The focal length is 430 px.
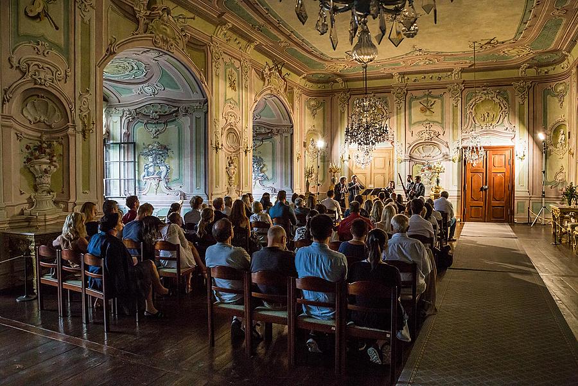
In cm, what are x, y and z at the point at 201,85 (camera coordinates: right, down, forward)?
(-188, -230, 917)

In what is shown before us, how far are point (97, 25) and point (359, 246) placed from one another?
5.55m

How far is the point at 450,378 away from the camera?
311 cm

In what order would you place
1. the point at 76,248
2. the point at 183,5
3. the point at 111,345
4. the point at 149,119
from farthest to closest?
the point at 149,119 → the point at 183,5 → the point at 76,248 → the point at 111,345

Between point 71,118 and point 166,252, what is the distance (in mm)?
2769

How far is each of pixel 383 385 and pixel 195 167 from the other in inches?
293

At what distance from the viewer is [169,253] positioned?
16.5 feet

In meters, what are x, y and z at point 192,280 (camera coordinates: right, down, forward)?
(-1.30, 1.17, 5.78)

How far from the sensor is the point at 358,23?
16.1ft

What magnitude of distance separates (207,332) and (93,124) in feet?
13.9

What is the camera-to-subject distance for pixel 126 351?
138 inches

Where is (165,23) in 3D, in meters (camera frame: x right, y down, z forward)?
(-2.29, -3.13, 7.92)

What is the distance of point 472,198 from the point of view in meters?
14.0

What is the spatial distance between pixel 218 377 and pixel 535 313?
136 inches

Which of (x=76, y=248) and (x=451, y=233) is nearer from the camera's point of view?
(x=76, y=248)

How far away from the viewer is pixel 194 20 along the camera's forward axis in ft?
28.6

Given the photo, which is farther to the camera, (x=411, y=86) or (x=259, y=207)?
(x=411, y=86)

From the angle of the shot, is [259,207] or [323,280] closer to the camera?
[323,280]

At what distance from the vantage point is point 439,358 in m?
3.45

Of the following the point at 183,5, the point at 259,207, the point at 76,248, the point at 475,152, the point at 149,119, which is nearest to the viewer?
the point at 76,248

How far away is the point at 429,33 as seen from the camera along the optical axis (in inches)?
414

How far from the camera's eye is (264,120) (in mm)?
14133

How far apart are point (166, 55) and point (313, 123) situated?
304 inches
